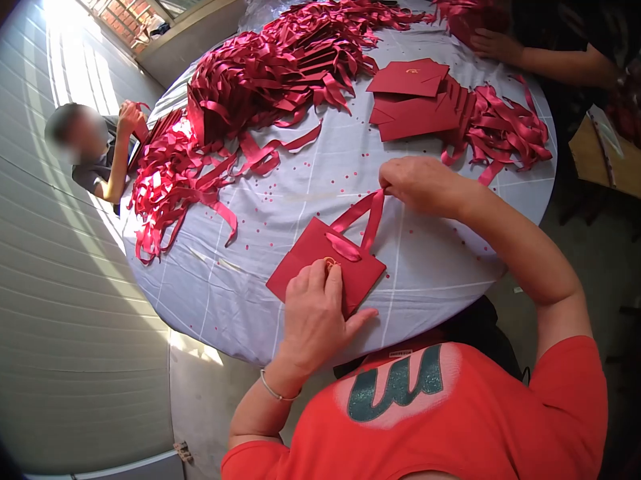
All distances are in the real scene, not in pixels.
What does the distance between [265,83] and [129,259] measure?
58.8 centimetres

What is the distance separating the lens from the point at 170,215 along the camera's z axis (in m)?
0.517

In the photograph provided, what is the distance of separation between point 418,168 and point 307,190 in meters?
0.208

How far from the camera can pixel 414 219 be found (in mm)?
354

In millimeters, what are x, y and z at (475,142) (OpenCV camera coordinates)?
(277, -176, 352)

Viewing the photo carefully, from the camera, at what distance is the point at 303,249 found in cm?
38.7

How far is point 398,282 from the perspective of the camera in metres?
0.341

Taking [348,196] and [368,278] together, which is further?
[348,196]

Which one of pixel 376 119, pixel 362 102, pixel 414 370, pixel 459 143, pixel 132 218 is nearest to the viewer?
pixel 414 370

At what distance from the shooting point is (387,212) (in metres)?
0.373

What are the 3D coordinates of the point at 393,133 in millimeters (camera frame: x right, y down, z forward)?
(124, -183, 383)

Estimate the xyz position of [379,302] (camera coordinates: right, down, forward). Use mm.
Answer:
(84, 90, 338)

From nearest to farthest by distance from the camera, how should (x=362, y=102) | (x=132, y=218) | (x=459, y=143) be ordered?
(x=459, y=143) < (x=362, y=102) < (x=132, y=218)

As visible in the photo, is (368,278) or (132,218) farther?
(132,218)

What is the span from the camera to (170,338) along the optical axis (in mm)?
1507

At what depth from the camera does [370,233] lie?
35.3 centimetres

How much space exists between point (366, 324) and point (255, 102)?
523 mm

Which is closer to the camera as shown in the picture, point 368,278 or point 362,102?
point 368,278

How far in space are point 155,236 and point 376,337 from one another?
545 mm

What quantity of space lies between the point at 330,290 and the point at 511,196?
328 millimetres

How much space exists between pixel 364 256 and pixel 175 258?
1.348 feet

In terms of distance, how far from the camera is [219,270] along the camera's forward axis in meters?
0.435

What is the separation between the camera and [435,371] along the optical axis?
0.740 ft
